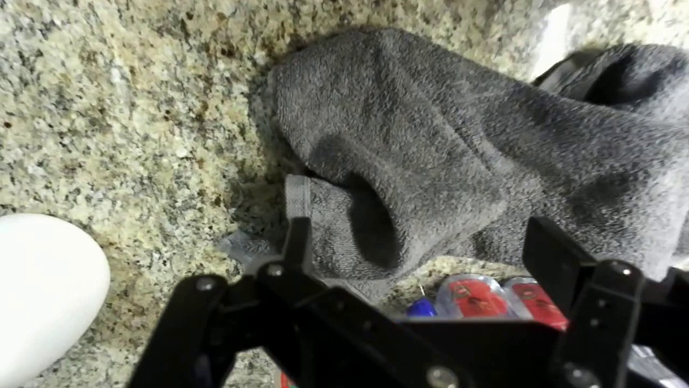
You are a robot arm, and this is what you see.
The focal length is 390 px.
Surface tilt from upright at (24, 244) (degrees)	4
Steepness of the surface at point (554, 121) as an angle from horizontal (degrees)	49
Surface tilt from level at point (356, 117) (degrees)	20
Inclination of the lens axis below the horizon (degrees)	65
